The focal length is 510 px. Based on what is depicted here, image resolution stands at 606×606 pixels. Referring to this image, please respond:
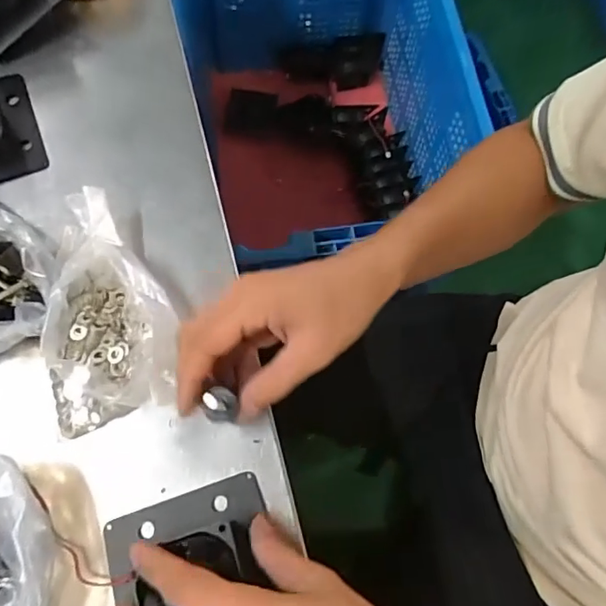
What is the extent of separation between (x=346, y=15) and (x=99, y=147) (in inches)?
27.39

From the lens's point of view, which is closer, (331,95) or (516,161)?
(516,161)

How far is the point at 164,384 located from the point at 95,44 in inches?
13.11

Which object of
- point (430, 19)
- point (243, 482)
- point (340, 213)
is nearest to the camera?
point (243, 482)

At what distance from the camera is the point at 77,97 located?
1.399 ft

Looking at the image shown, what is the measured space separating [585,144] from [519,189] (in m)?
0.05

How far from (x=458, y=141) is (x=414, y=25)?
24.3 centimetres

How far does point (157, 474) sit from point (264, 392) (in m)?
0.10

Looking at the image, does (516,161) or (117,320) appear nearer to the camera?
(117,320)

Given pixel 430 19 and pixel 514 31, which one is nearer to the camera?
pixel 430 19

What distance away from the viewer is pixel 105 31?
1.556 feet

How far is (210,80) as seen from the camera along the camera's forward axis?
3.260 feet

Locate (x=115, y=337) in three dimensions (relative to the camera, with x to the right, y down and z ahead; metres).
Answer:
(-0.130, 0.024, 0.354)

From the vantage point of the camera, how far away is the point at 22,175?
1.308ft

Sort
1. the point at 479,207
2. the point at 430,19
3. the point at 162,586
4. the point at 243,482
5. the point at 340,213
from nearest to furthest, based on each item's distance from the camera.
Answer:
the point at 162,586
the point at 243,482
the point at 479,207
the point at 430,19
the point at 340,213

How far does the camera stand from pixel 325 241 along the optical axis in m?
0.58

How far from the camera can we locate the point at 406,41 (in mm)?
857

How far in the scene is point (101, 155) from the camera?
41.0 centimetres

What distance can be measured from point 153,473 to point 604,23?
66.04 inches

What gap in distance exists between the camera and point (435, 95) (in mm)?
760

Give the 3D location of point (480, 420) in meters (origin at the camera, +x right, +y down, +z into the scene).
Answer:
(0.182, 0.120, 0.523)

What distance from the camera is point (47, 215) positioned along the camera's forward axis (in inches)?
15.07

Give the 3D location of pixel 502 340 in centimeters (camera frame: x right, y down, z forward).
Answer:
(19.2, 3.6, 49.0)
